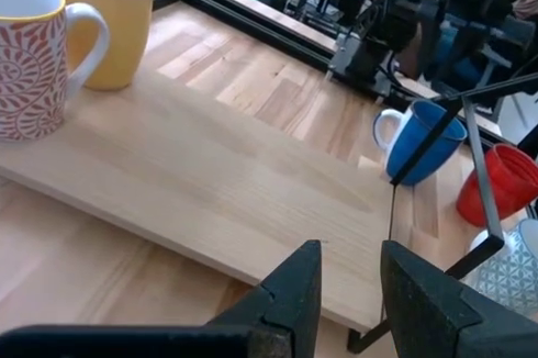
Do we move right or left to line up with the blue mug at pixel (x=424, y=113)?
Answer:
From what I can see, right.
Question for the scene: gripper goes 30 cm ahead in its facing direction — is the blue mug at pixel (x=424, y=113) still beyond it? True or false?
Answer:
True
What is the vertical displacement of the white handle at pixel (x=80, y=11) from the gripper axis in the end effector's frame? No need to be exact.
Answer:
Just 9 cm up.
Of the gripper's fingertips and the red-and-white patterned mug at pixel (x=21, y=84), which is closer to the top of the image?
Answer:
The red-and-white patterned mug at pixel (x=21, y=84) is closer to the top edge than the gripper's fingertips.
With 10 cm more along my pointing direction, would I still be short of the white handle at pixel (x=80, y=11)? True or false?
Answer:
True
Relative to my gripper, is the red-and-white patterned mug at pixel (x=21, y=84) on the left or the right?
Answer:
It's left for the red-and-white patterned mug at pixel (x=21, y=84).
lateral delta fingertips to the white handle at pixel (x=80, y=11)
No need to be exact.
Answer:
19 cm left, approximately.
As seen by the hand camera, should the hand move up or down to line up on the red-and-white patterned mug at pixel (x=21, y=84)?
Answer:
Go up.
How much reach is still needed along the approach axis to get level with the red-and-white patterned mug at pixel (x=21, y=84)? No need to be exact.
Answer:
Something like 15 cm.
